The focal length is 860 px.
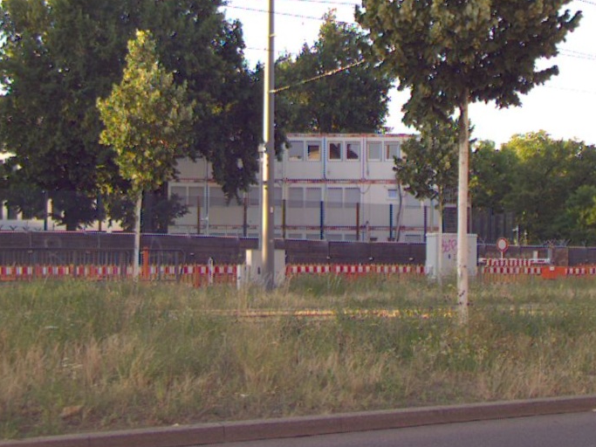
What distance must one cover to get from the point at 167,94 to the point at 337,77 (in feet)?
142

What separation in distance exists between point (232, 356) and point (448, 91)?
161 inches

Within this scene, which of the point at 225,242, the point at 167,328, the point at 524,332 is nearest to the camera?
the point at 167,328

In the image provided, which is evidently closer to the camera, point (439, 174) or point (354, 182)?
point (439, 174)

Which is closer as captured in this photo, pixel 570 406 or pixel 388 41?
pixel 570 406

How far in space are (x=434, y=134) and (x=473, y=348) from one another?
18.0 metres

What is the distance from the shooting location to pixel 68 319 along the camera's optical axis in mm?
9279

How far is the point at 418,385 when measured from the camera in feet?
25.6

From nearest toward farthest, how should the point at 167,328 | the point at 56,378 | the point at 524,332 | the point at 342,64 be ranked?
the point at 56,378
the point at 167,328
the point at 524,332
the point at 342,64

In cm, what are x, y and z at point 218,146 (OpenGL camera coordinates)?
(-412, 381, -4385)

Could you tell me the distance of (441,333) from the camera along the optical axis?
33.5 feet

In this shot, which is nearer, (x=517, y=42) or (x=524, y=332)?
(x=517, y=42)

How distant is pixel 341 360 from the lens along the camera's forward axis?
936 cm

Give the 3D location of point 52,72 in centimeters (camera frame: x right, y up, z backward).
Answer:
(-1279, 753, -4418)

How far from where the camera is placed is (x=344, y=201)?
54.1 metres

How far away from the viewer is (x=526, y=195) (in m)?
81.2

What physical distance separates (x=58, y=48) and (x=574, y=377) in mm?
40940

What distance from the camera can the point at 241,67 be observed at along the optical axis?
45.3 metres

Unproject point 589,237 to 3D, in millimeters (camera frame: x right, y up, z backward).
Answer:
(21529, -1028, -64772)

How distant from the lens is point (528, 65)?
35.1 feet

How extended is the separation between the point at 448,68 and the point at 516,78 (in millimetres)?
1097

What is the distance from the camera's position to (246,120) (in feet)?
151

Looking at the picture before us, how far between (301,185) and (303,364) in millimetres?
45480
